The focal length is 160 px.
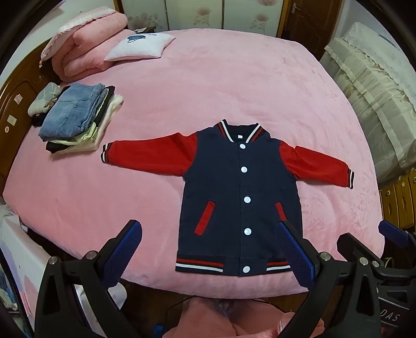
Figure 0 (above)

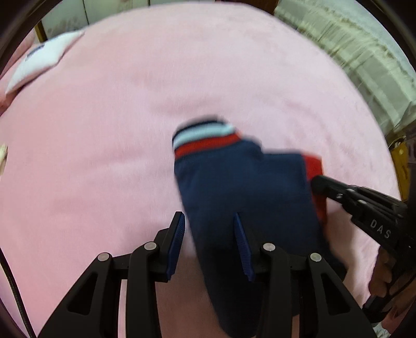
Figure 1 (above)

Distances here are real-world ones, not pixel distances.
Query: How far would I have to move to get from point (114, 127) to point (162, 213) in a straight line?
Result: 12.5 cm
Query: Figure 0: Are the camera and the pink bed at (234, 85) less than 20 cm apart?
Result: nope
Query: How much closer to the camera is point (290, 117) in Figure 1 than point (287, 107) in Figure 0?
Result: 31.8 cm
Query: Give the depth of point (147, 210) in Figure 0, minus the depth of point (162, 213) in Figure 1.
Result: 23.5 cm
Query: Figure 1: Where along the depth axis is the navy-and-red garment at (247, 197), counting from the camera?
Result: 13.1 cm
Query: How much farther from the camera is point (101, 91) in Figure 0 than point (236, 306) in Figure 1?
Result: 35.1 cm
